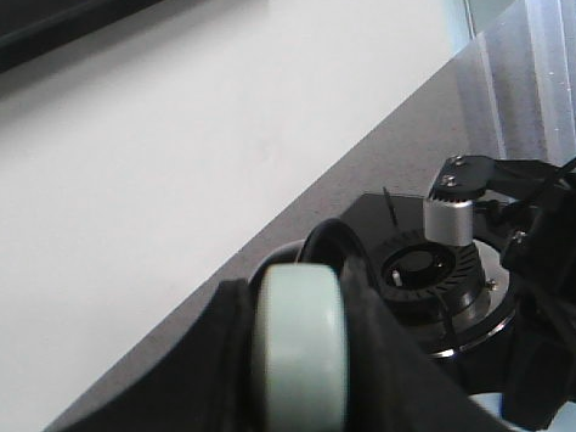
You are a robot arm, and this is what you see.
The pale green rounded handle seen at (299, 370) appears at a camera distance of 9.0 centimeters.
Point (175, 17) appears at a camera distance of 63.3 centimeters.
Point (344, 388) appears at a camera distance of 9.2 centimeters.
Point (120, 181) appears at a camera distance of 60.7 centimeters.
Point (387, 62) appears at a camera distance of 94.2 centimeters.
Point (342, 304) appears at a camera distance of 10.0 centimeters.
